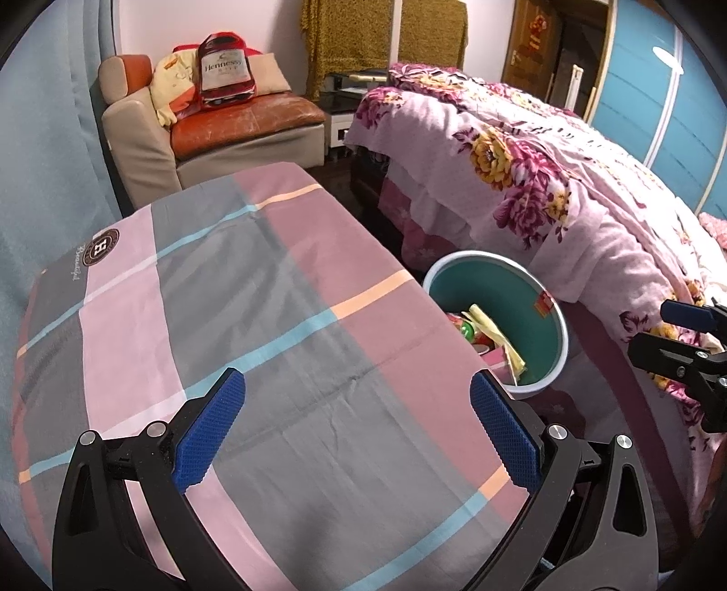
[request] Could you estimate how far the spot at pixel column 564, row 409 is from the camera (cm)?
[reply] 43.8 cm.
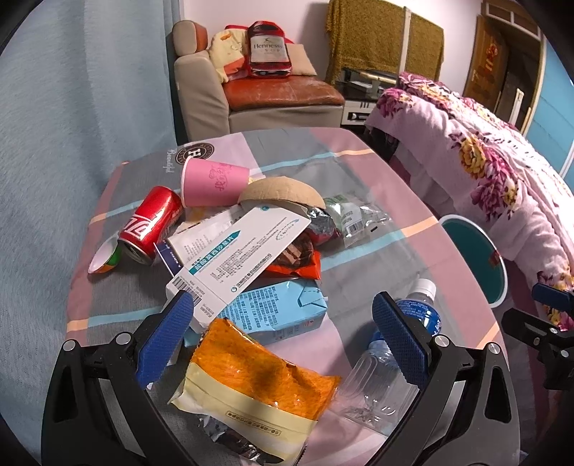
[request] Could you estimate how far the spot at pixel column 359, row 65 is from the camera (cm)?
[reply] 130.4 cm.
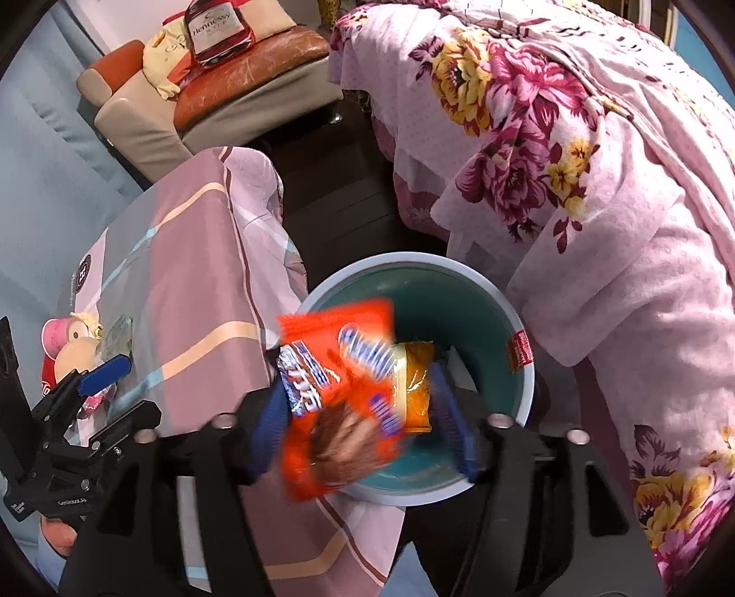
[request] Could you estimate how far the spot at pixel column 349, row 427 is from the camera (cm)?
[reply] 10.8 cm.
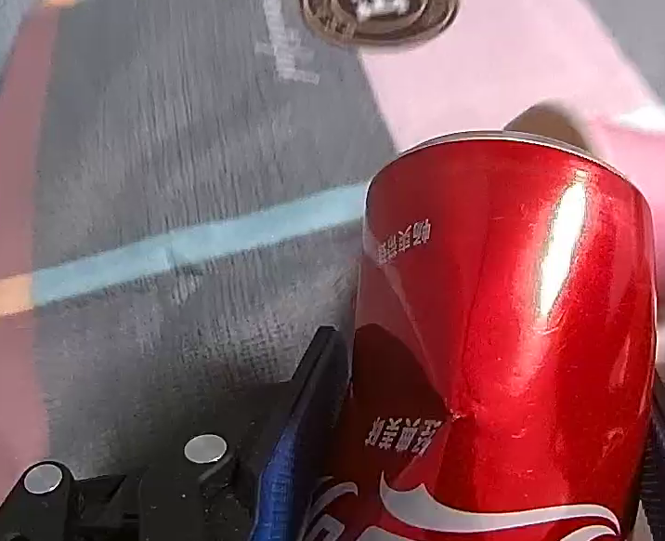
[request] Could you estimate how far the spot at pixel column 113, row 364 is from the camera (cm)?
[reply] 19.1 cm.
